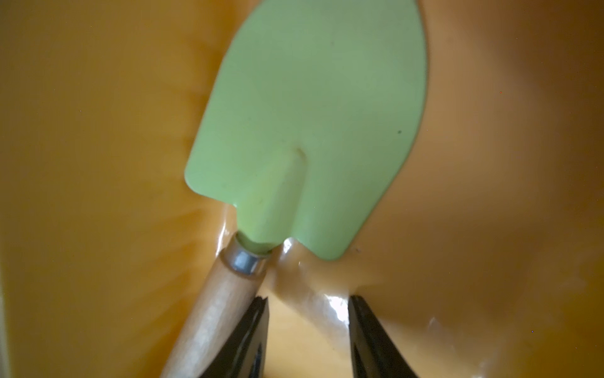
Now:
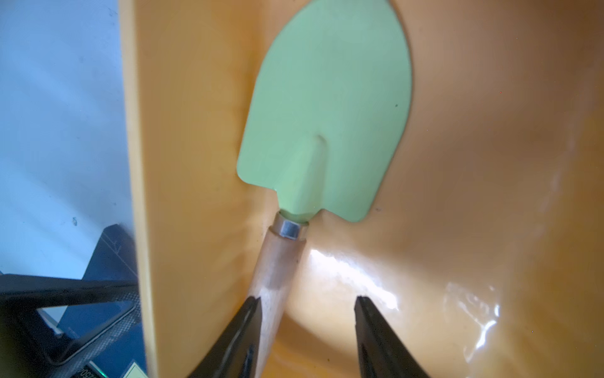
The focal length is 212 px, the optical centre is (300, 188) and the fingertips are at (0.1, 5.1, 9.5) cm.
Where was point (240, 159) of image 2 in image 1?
[190, 161]
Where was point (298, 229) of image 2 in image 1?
[255, 262]
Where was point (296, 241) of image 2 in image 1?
[251, 276]
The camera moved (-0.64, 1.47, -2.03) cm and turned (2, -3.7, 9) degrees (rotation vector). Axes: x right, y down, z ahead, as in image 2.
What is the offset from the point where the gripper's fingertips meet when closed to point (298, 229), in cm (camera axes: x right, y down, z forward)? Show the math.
In image 1: (255, 262)
Lens distortion: small
With the camera's turn undone = (255, 262) rotated by (-2, 3.7, -9) degrees = (281, 275)
Shift in y = 275 − 229 = 46 px
Pixels from centre = 275 − 188 = 87 px
Depth = (focal length × move down − pixels from centre × move ahead) ÷ shift = (212 × 1.47 − 87 × (-2.03)) ÷ 46 = (311.64 − (-176.61)) ÷ 46 = 488.25 ÷ 46 = 10.6 cm
Right of the camera ≈ -0.1 cm
Down from the camera ≈ 1.9 cm
From the fingertips = (right, down, depth) − fingertips = (-0.1, 1.9, 10.6) − (0.1, 5.1, 9.5) = (-0.2, -3.2, 1.1) cm
Would closing now pinch that exact spot? no
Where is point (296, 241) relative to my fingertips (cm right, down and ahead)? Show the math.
In image 1: (251, 276)
Lens distortion: small
With the camera's turn undone = (251, 276) rotated by (-2, 3.7, -9) degrees = (279, 289)
Shift in y = 289 − 241 = 48 px
Pixels from centre = 289 − 188 = 101 px
Depth = (focal length × move down − pixels from centre × move ahead) ÷ shift = (212 × 1.47 − 101 × (-2.03)) ÷ 48 = (311.64 − (-205.03)) ÷ 48 = 516.67 ÷ 48 = 10.8 cm
Right of the camera ≈ -0.2 cm
Down from the camera ≈ 2.5 cm
From the fingertips = (right, down, depth) − fingertips = (-0.2, 2.5, 10.8) − (0.1, 5.1, 9.5) = (-0.3, -2.6, 1.3) cm
Would closing now pinch that exact spot? no
